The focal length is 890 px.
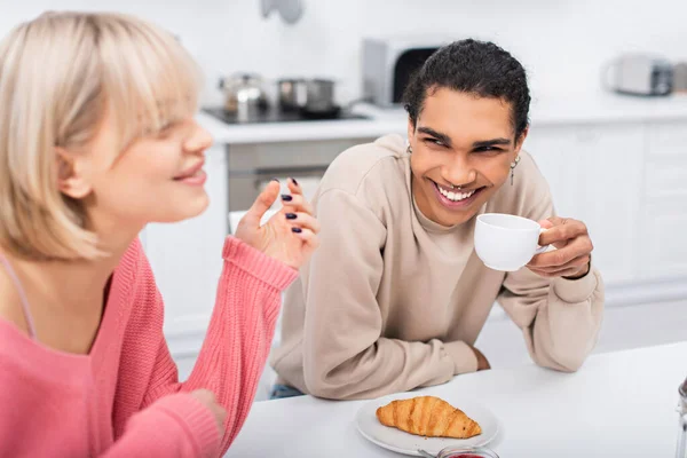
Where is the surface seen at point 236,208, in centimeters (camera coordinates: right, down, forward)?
(-38, -7, 318)

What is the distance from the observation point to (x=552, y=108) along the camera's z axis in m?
3.76

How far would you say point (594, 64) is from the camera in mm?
4293

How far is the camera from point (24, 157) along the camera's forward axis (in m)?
0.90

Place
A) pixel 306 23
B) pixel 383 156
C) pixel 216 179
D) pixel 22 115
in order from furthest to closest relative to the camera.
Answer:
pixel 306 23, pixel 216 179, pixel 383 156, pixel 22 115

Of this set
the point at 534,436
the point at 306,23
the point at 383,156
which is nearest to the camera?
the point at 534,436

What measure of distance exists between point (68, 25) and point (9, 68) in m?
0.07

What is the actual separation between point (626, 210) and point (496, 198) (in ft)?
7.51

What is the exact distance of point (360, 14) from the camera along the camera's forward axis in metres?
3.86

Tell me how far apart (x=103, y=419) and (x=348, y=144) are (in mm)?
2240

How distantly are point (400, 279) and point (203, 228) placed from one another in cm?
165

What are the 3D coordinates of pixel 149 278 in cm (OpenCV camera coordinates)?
(-29, 7, 131)

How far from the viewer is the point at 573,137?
3.60 meters

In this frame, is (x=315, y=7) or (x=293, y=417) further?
(x=315, y=7)

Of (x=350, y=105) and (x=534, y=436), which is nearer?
(x=534, y=436)

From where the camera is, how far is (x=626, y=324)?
12.1ft

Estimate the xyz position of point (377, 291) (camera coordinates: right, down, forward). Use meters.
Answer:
(0.06, 0.11, 1.63)

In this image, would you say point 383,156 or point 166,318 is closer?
point 383,156

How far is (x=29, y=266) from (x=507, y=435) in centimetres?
69

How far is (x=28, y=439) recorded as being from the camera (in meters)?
0.99

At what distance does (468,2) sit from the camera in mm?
3996

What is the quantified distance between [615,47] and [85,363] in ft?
12.5

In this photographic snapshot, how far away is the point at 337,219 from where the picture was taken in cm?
155
